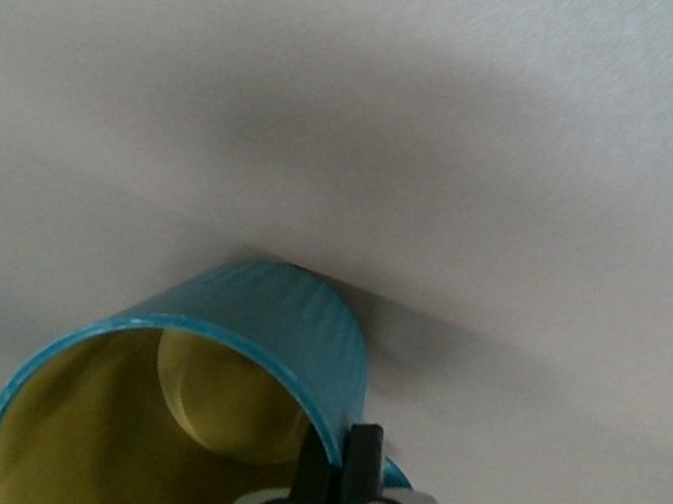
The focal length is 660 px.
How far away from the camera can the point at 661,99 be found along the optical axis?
18.6cm

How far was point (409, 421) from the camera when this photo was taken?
0.757 ft

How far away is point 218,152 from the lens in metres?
0.216

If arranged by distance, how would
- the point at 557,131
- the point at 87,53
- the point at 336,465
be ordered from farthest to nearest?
the point at 87,53 → the point at 557,131 → the point at 336,465

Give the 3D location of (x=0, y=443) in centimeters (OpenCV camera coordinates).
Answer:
(-7.3, 4.2, 15.2)

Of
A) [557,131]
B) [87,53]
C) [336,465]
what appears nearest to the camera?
[336,465]

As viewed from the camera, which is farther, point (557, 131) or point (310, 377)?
point (557, 131)

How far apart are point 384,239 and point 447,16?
72mm

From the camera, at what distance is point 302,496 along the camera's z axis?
0.429 feet

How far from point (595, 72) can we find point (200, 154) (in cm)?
12.6

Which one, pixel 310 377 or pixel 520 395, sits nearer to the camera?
pixel 310 377

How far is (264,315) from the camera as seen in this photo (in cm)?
15.9

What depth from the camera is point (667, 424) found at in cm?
21.4

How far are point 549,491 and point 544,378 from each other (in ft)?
0.142

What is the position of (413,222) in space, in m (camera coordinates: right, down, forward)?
(0.025, -0.010, 0.210)

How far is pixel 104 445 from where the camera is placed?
19.0 centimetres

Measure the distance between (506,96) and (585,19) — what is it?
0.102 feet

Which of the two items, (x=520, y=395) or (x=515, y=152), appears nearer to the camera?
(x=515, y=152)

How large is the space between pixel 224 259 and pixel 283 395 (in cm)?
4.9

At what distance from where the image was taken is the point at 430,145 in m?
0.202

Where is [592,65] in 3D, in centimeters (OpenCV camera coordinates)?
(7.5, -5.5, 18.7)

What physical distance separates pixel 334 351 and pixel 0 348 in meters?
0.145

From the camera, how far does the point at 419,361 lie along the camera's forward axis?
22.4 cm
